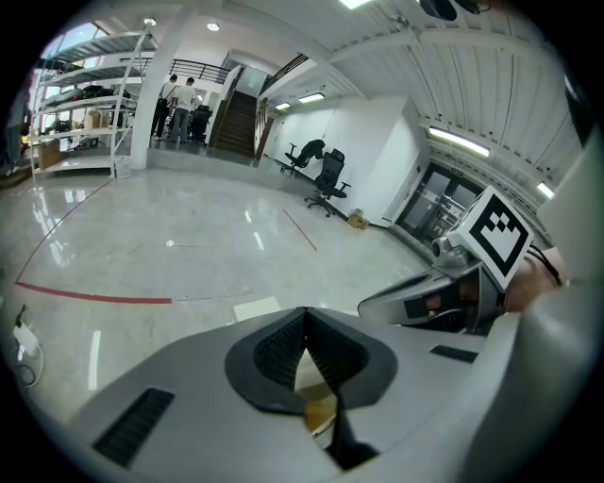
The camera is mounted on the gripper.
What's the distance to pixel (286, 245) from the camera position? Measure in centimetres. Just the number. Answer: 123.9
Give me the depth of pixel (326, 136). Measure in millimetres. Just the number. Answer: 3154
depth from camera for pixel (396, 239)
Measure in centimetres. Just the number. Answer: 371.1
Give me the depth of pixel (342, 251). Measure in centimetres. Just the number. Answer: 158.1
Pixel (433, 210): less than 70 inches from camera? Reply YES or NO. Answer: NO
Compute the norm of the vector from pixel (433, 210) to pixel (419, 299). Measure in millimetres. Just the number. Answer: 4951
